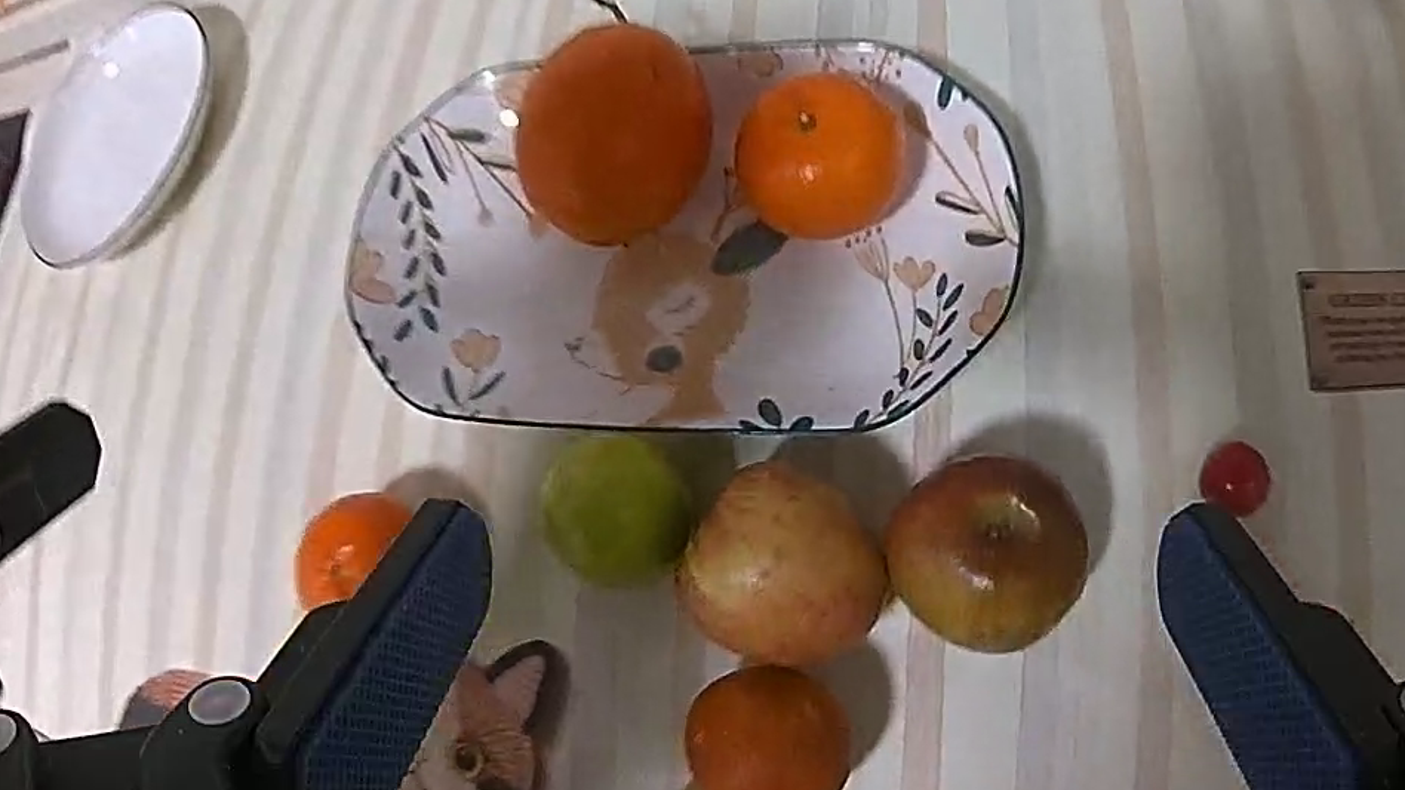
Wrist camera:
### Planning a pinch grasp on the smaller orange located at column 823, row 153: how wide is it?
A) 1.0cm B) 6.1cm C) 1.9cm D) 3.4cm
B

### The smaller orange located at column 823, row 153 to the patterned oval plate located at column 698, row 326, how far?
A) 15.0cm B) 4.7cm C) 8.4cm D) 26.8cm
C

